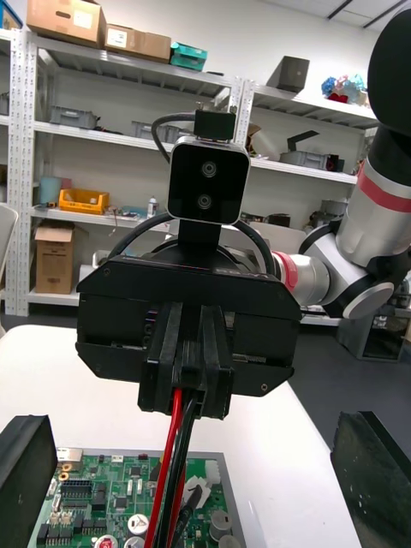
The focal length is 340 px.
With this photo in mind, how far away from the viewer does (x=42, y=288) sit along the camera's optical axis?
8.754 ft

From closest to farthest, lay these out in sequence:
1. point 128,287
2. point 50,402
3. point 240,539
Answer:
point 128,287, point 240,539, point 50,402

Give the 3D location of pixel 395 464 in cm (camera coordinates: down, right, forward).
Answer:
(4.5, 4.5, 7.8)

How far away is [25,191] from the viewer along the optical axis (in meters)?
2.429

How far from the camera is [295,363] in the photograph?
2.490 metres

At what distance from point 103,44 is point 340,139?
2143mm

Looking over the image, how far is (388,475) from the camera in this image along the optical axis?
0.261 feet

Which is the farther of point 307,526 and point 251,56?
point 251,56

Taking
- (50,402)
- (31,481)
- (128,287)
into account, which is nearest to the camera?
(31,481)

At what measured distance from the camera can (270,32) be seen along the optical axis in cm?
278.0

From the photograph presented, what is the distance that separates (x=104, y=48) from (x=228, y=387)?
2.724 meters

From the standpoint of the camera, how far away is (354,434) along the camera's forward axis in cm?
9.5

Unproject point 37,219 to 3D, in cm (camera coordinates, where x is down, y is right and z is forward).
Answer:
(-41.8, -129.8, 262.3)

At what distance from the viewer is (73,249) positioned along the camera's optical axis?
2.831 m

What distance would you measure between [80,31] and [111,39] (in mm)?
192

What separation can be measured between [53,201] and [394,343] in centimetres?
308.2

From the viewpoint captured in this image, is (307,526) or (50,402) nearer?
(307,526)

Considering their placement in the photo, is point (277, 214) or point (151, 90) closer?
point (151, 90)

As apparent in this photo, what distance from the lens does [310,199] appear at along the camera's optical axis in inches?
128.54

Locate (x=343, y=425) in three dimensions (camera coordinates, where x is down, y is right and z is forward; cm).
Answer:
(4.7, 4.3, 10.1)

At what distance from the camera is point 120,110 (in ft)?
9.147

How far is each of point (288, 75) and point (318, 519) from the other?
263.8cm

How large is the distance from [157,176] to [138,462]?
9.262ft
